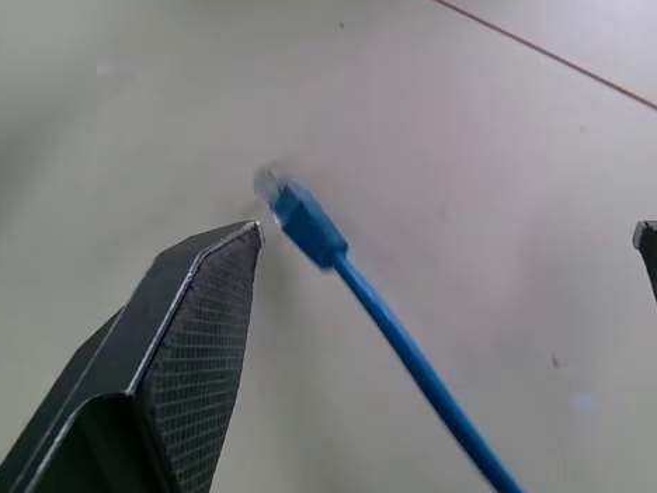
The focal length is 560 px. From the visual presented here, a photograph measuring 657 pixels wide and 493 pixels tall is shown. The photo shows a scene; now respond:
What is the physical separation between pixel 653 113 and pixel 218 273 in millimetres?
173

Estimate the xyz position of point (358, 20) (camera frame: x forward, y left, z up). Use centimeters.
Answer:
(21.3, -1.2, 8.9)

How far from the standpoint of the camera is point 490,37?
0.205 m

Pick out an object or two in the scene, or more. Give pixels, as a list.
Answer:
- blue Ethernet cable (402, 344)

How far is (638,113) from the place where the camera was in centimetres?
18.5

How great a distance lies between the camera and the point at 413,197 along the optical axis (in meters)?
0.168

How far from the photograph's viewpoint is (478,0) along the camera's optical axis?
215mm

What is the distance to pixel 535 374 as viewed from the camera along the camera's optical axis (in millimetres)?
127

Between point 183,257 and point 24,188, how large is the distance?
5.01 inches

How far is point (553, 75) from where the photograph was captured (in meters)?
0.195

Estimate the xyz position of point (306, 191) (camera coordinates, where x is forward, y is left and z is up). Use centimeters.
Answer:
(16.8, 0.6, 1.7)

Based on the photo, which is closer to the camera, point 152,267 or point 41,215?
point 152,267

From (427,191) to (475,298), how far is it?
4.0 cm

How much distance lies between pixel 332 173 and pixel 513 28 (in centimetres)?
9.9

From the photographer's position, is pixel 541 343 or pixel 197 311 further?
pixel 541 343

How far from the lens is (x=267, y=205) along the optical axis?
0.549 feet

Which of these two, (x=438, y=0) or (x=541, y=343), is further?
(x=438, y=0)

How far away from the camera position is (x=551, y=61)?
0.198m
